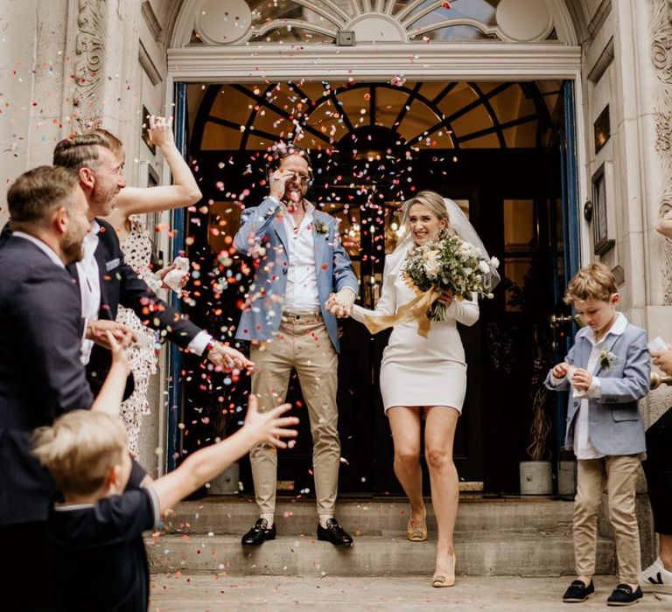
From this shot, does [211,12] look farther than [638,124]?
Yes

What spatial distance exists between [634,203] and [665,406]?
128cm

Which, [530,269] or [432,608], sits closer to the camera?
[432,608]

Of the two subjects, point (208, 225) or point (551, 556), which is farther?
point (208, 225)

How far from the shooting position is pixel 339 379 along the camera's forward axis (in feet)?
24.8

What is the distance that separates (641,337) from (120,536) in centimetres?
342

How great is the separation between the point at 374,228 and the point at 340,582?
350 cm

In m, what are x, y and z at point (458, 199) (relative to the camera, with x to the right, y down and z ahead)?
(1.09, -0.94, 7.80)

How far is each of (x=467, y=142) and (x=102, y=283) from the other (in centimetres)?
512

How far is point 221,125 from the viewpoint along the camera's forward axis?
7.79 meters

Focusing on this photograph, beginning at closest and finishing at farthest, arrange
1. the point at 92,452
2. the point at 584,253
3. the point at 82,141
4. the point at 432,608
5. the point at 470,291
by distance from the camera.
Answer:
the point at 92,452 < the point at 82,141 < the point at 432,608 < the point at 470,291 < the point at 584,253

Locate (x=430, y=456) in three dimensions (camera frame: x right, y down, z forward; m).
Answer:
(0.56, 0.90, 5.22)

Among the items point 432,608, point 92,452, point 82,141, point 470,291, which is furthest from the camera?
point 470,291

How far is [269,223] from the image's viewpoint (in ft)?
18.6

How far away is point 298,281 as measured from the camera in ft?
18.9

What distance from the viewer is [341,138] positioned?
7.79 m

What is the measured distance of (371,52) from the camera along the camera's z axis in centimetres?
671

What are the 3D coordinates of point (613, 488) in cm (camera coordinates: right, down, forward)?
(150, 98, 475)

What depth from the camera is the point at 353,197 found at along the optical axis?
777 centimetres

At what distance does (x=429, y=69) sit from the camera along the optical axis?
6.68 meters

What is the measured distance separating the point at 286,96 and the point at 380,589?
14.4 feet

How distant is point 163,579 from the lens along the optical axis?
5188mm

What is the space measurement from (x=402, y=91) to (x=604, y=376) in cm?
369
